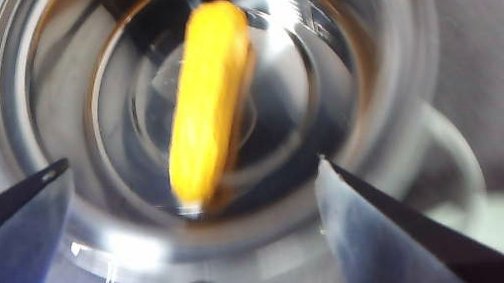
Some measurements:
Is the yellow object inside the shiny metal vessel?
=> Yes, the yellow object is inside the metal vessel.
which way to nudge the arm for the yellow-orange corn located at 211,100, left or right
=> Right.
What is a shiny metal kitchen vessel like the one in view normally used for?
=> It is normally used for holding or cooking food.
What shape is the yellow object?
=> Long and narrow
